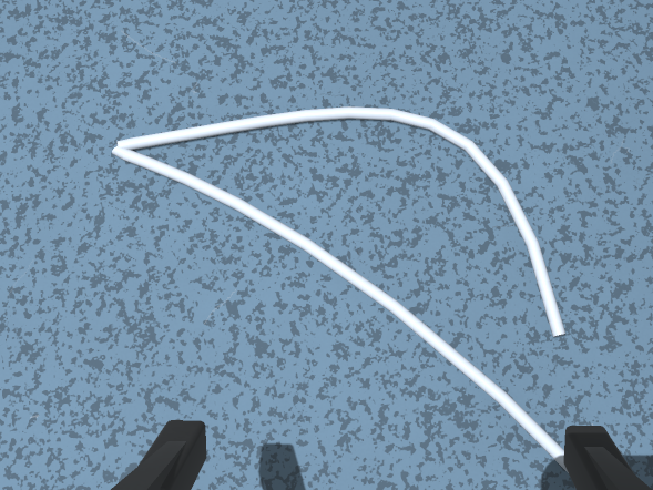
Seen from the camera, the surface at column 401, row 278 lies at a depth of 24.8 centimeters.
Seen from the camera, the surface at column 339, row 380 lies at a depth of 24.1 centimeters.
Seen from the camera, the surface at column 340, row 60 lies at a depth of 26.8 centimeters.
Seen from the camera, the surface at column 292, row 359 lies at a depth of 24.4 centimeters.
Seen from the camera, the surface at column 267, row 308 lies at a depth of 24.8 centimeters.
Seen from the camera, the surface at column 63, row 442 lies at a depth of 24.2 centimeters.
